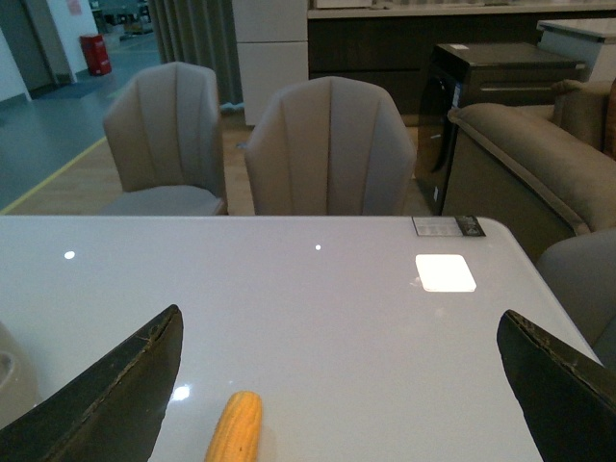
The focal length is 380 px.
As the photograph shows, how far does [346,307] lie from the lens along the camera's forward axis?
1.973ft

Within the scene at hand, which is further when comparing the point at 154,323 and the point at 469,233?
the point at 469,233

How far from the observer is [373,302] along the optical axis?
610 mm

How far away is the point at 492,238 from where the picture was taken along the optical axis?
0.764 meters

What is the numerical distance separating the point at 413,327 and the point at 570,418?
508 millimetres

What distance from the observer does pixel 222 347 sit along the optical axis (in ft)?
1.742

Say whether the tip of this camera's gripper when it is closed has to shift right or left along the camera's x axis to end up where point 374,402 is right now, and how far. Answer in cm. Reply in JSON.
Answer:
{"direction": "right", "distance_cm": 7.2}

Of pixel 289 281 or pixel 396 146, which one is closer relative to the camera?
pixel 289 281

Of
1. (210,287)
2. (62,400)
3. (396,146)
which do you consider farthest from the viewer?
(396,146)

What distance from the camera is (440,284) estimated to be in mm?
646

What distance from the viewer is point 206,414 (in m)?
0.435

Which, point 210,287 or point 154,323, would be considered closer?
point 154,323

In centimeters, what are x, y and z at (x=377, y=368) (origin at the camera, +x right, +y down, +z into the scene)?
(9.1, 17.4, 50.2)

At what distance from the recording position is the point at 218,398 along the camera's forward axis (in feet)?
1.493

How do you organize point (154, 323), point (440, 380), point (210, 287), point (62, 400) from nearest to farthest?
point (62, 400) < point (154, 323) < point (440, 380) < point (210, 287)

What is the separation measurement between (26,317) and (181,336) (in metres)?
0.635

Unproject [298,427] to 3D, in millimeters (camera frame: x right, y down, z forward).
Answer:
(-10, 214, 425)

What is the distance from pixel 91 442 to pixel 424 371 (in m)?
0.493

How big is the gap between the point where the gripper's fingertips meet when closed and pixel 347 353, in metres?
0.446

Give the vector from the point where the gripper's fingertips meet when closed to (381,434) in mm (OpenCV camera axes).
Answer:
(74, 199, 323)

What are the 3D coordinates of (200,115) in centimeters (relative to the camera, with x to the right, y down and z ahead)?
(-33.5, -37.5, 119.0)

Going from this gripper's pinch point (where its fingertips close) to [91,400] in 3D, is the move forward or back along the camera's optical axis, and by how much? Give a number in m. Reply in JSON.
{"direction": "back", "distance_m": 0.034}

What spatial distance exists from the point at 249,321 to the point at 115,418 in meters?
0.517

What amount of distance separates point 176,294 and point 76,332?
150 millimetres

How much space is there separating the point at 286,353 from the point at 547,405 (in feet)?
1.525

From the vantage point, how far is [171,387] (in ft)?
0.305

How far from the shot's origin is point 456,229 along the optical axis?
2.607 ft
